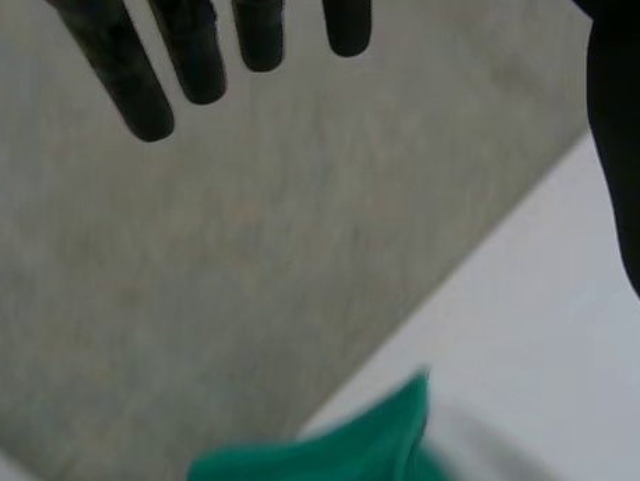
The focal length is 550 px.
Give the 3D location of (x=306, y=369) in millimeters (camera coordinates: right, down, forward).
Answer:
(-13, 128, 543)

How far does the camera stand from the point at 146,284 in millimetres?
508

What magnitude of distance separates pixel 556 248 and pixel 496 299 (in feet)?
0.214

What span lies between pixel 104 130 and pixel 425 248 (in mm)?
320

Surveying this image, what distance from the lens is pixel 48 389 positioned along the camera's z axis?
0.496 meters

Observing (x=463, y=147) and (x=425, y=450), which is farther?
(x=463, y=147)

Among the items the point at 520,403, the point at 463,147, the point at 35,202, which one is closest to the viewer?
the point at 520,403

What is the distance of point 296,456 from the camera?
0.455 meters

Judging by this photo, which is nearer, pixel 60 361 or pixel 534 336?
pixel 534 336

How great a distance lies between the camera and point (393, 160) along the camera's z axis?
1.802 feet

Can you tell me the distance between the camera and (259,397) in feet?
1.753

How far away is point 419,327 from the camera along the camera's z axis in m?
0.521

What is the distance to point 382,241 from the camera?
55.1 cm

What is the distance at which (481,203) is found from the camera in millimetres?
572

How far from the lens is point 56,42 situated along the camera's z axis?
0.484 metres

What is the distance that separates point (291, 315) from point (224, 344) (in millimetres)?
69

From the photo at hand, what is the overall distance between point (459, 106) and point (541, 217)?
0.471 feet

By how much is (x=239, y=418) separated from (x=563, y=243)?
339mm

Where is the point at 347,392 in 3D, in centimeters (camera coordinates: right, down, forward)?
(2.7, 14.8, 53.0)

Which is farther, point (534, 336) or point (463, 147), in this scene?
point (463, 147)

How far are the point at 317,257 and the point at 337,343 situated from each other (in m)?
0.088

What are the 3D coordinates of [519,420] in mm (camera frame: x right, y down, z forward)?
(118, 107, 313)

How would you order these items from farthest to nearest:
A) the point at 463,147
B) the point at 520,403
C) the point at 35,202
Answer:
the point at 463,147
the point at 35,202
the point at 520,403
